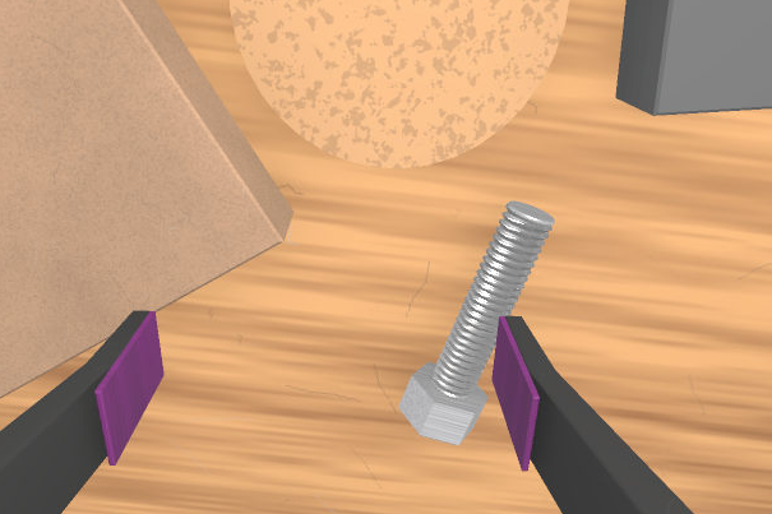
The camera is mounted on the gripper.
Need depth of the bolt from the camera.
A) 12.0 cm
B) 4.0 cm
C) 20.7 cm
D) 6.9 cm
Answer: C
Need depth of the coaster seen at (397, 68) from the camera.
A) 18.4 cm
B) 28.4 cm
Answer: A
Need depth of the cube seen at (696, 54) from the camera.
A) 15.7 cm
B) 33.1 cm
Answer: A
